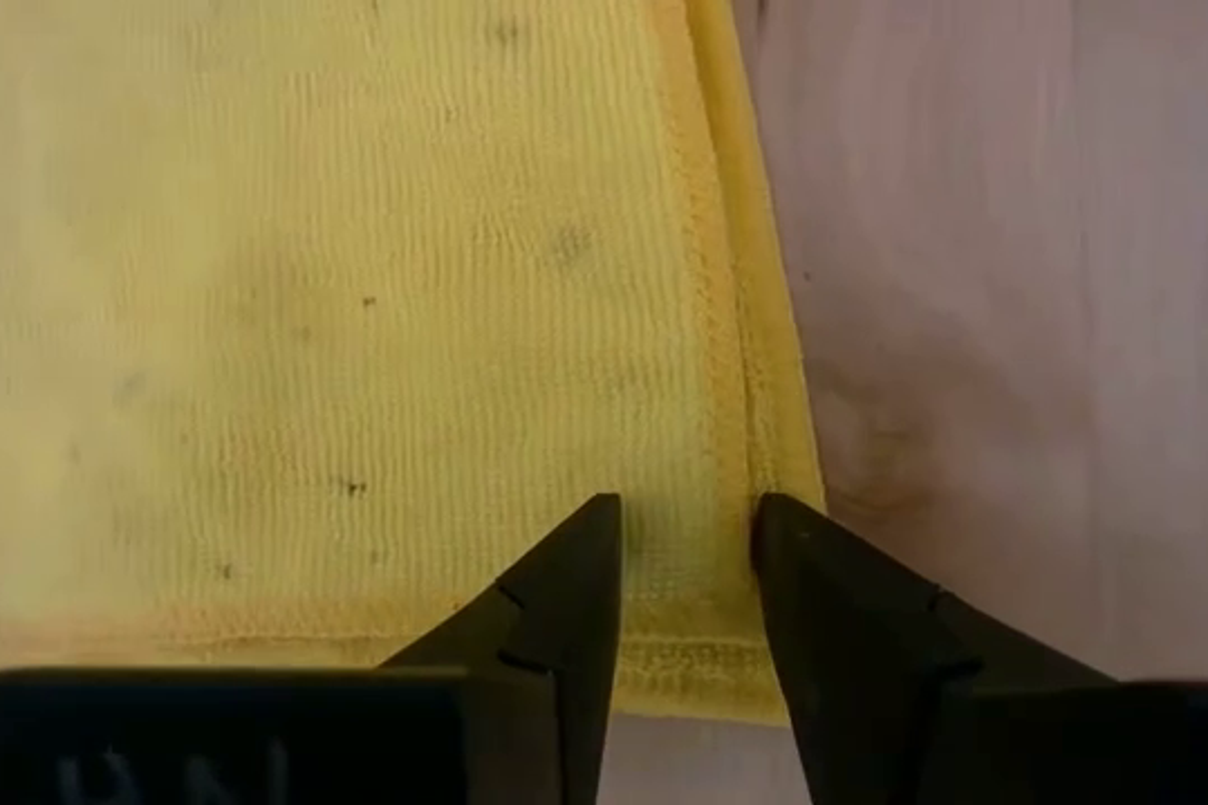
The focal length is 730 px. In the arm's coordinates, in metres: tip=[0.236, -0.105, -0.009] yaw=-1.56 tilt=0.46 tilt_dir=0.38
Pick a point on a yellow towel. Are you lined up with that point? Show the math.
Yellow towel: at (341, 301)
Where the gripper would land: (687, 536)
Error right in the image ≈ -0.056 m
Error up in the image ≈ 0.038 m
Image right, in the arm's axes = (cos(yaw), sin(yaw)) = (cos(-1.56), sin(-1.56)) = (0.011, -1.000)
Image up, in the arm's axes = (-sin(yaw), cos(yaw)) = (1.000, 0.011)
Move = error right · image right + error up · image up = -0.056 · (0.011, -1.000) + 0.038 · (1.000, 0.011) = (0.037, 0.056) m
Target = tip + move = (0.236, -0.105) + (0.037, 0.056) = (0.273, -0.049) m
Length of the move = √(0.037² + 0.056²) = 0.067 m
Lined up (within 0.02 m)? 0.067 ≥ 0.02, so no
